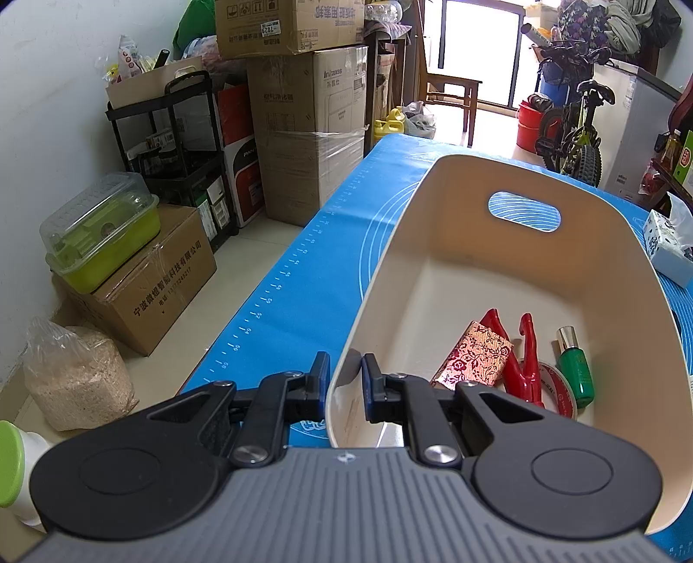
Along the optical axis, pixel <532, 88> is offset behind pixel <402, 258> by 80.3 in.
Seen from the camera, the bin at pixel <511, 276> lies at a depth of 12.6 in.
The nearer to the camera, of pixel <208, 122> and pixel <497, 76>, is pixel <208, 122>.
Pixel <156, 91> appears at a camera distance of 24.0 in.
